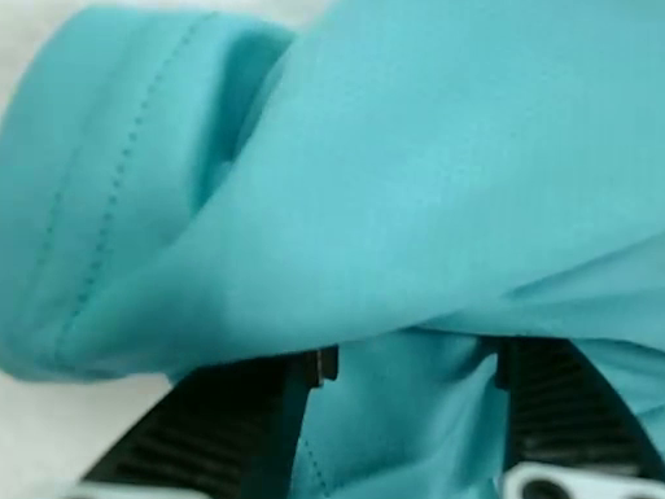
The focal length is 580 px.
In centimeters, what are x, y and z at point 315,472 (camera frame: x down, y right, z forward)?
(5.2, -0.4, 14.0)

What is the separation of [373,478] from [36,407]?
7.9cm

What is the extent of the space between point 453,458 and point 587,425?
0.053 m

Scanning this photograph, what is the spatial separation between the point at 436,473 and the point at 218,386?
2.49 inches

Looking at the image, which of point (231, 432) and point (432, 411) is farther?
point (432, 411)

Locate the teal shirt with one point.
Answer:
(495, 152)

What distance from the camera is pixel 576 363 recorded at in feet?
0.344

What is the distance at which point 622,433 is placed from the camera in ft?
0.287

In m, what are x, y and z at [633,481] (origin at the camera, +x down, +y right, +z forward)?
(0.031, 0.040, 0.077)

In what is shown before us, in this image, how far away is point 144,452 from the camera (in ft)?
0.287

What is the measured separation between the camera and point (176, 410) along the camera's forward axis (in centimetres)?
9.6

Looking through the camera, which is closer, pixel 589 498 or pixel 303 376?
pixel 589 498

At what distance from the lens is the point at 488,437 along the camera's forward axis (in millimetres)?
135

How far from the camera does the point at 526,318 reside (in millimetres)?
113

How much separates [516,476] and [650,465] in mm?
20

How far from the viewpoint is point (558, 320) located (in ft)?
0.374

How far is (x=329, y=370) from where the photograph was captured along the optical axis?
12.3 centimetres

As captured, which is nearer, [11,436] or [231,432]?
[231,432]
